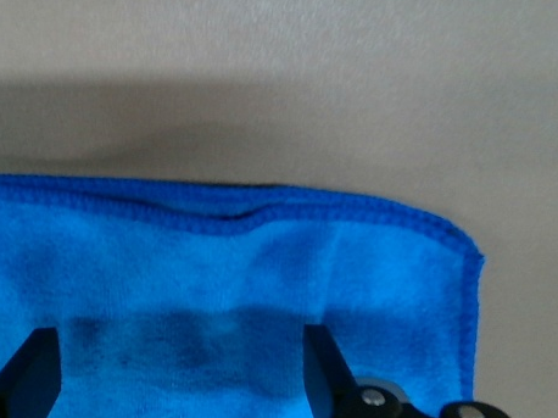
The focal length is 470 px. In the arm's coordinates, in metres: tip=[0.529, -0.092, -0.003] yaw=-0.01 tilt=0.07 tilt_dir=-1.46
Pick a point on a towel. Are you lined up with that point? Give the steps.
Towel: at (178, 289)
Going straight down, the gripper lands at: (181, 340)
Offset right in the image ≈ 0.000 m
Offset up in the image ≈ 0.023 m
Image right, in the arm's axes = (cos(yaw), sin(yaw)) = (cos(-0.01), sin(-0.01)) = (1.000, -0.010)
Image up, in the arm's axes = (-sin(yaw), cos(yaw)) = (0.010, 1.000)
Move = offset right × image right + offset up × image up = 0.000 × (1.000, -0.010) + 0.023 × (0.010, 1.000) = (0.000, 0.023) m
New position = tip + move = (0.529, -0.092) + (0.000, 0.023) = (0.529, -0.069) m
Distance to move = √(0.000² + 0.023²) = 0.023 m
Lined up (within 0.02 m)? 0.023 ≥ 0.02, so no
